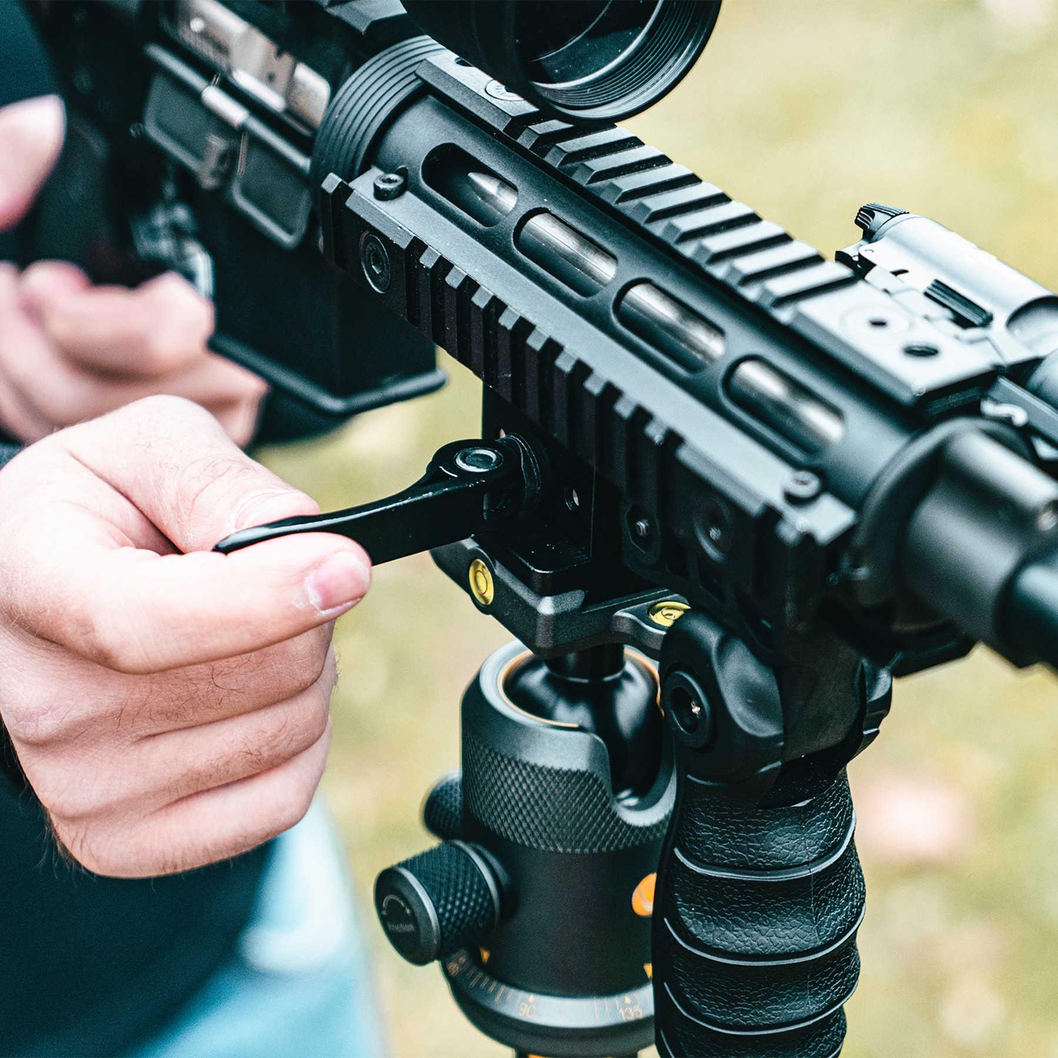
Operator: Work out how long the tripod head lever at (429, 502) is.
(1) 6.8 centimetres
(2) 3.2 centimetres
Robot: (1)
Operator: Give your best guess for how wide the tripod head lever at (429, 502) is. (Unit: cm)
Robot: 1.7 centimetres.
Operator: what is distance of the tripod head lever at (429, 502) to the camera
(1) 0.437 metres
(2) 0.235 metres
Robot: (1)
